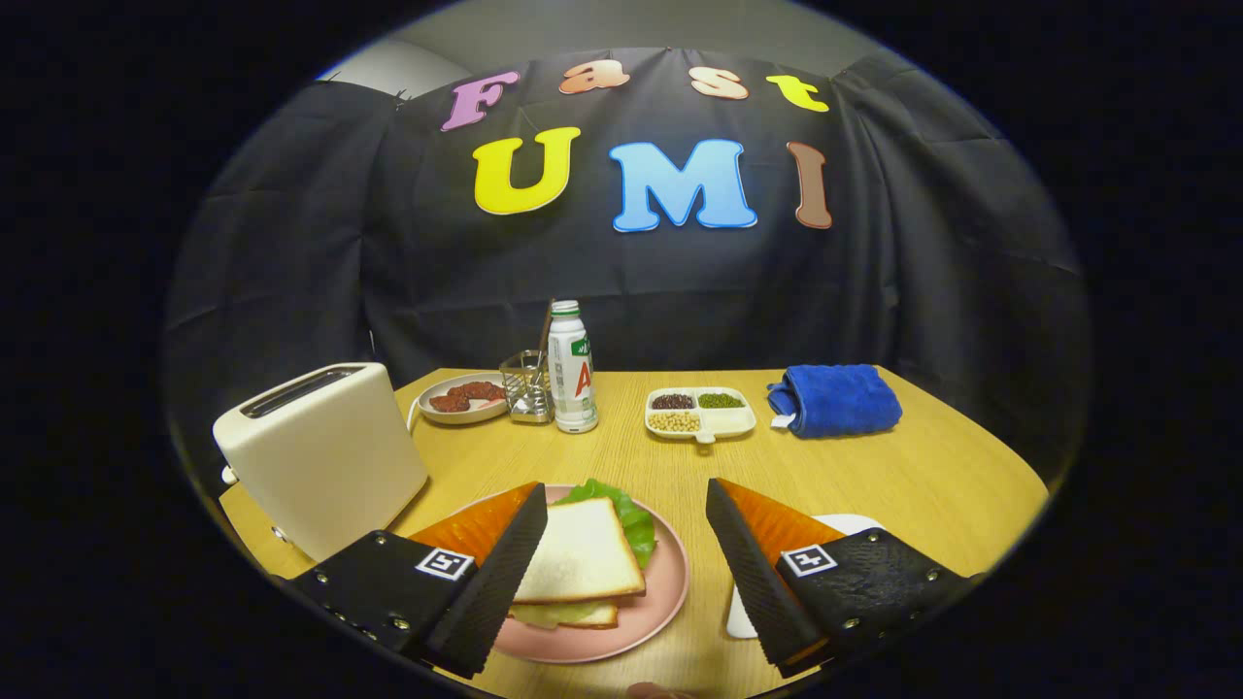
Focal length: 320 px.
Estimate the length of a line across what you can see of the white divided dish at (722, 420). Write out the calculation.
True size ≈ 16.2 cm
Edges: (645, 415), (754, 415)
Size in pixels = 754 - 645 = 109 px
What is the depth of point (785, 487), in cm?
29.4
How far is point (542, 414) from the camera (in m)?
0.476
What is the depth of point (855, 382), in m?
0.386
